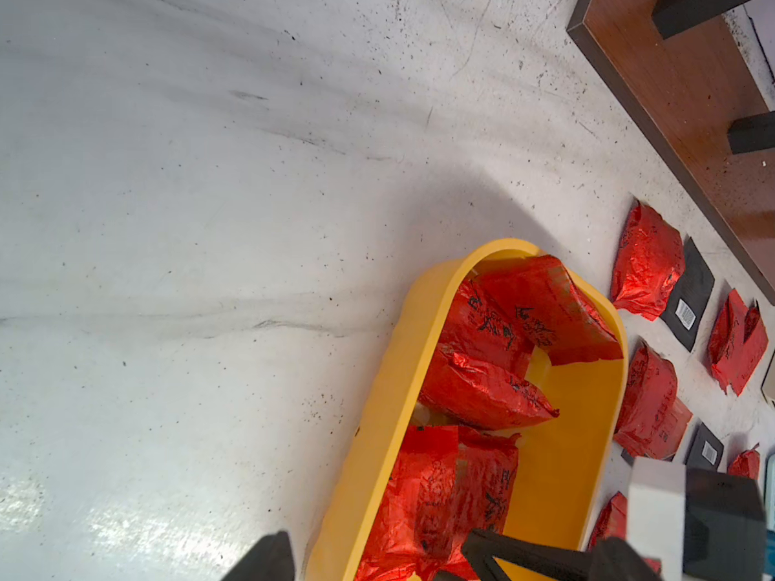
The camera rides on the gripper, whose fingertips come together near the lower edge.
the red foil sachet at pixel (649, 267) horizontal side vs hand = Right
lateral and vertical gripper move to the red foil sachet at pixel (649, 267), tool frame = Right 6.9 in, down 1.9 in
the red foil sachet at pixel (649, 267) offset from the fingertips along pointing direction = 11.4 in
